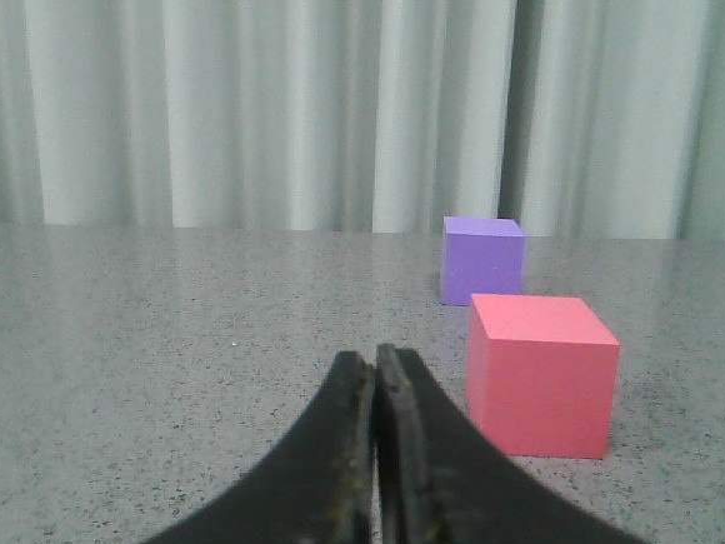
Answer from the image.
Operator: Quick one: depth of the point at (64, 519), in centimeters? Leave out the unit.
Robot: 25.3
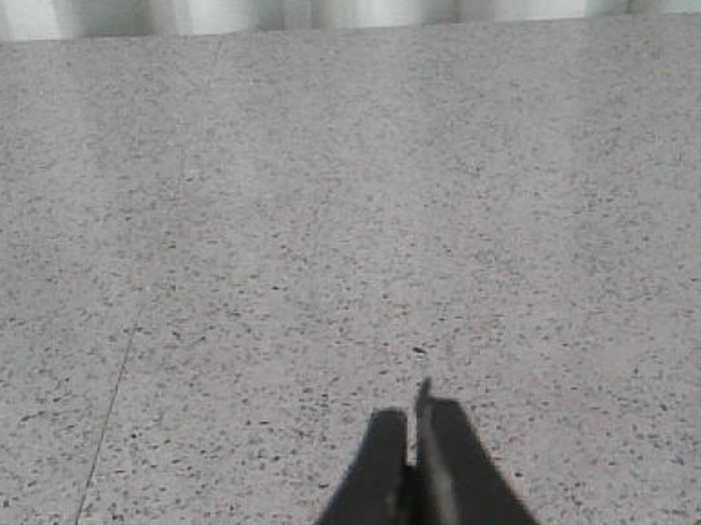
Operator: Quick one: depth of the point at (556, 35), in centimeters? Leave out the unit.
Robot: 63.8
